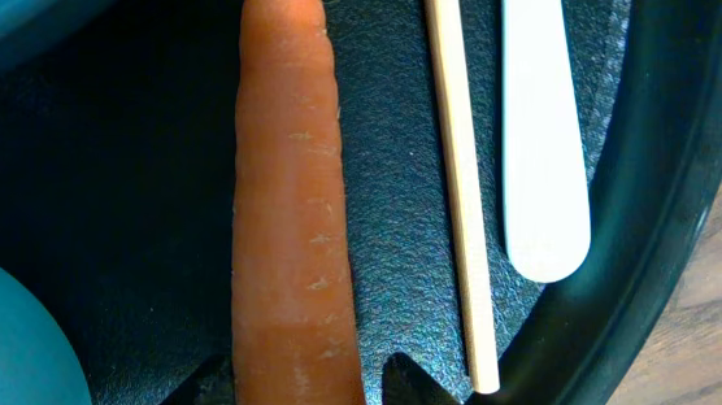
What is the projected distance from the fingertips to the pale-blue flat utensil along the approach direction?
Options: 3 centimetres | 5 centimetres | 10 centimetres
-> 3 centimetres
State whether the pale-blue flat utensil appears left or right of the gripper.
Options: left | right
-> right
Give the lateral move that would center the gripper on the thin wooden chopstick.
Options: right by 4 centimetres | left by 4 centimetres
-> right by 4 centimetres
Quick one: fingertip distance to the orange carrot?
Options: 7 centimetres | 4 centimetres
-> 4 centimetres
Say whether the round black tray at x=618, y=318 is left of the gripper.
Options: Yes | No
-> No
